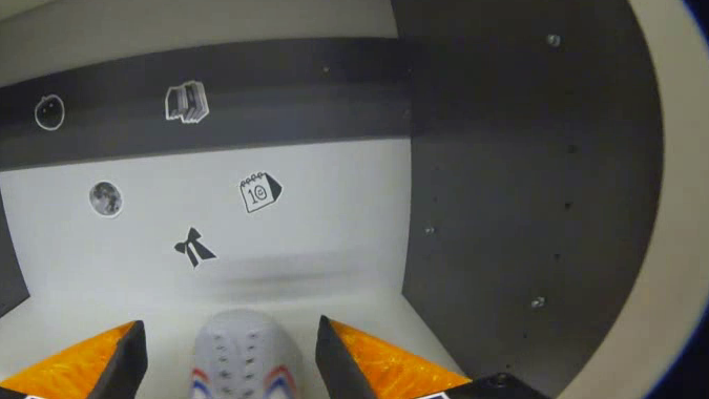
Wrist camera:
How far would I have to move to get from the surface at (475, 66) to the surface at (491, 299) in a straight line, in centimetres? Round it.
about 18 cm
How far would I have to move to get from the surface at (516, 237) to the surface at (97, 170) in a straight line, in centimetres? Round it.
about 38 cm
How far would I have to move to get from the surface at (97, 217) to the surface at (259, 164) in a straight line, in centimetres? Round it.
about 19 cm
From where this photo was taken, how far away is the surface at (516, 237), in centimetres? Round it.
about 20 cm
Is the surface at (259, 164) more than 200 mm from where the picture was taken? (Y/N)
Y
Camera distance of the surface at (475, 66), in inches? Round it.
about 9 in
